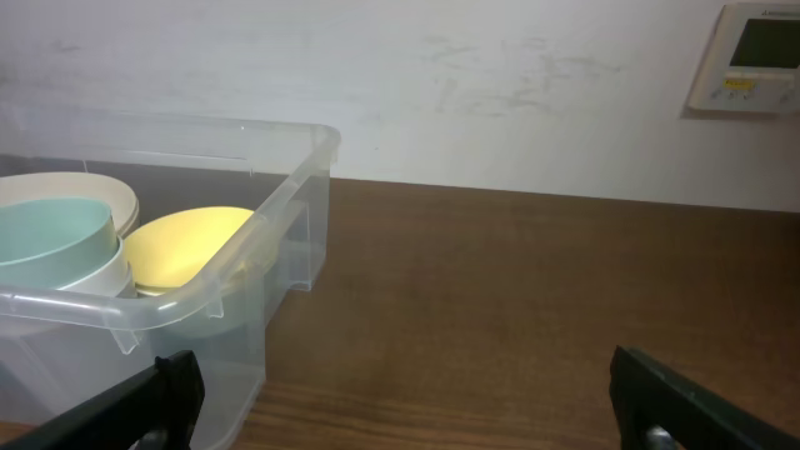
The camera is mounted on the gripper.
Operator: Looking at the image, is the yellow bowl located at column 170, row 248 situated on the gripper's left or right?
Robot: Left
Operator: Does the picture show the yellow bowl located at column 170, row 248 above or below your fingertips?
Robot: Above
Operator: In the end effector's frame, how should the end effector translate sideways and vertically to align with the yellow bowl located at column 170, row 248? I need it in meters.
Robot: Left by 0.199 meters / down by 0.095 meters
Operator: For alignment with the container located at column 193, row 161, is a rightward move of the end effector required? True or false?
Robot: False
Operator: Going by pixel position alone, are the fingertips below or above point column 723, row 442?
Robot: Above
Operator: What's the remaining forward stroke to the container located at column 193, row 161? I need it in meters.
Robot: Approx. 0.339 meters
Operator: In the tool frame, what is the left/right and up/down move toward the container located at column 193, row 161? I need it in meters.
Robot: Left by 0.216 meters / down by 0.046 meters
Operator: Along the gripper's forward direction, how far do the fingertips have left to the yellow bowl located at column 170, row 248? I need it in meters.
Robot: Approx. 0.239 meters
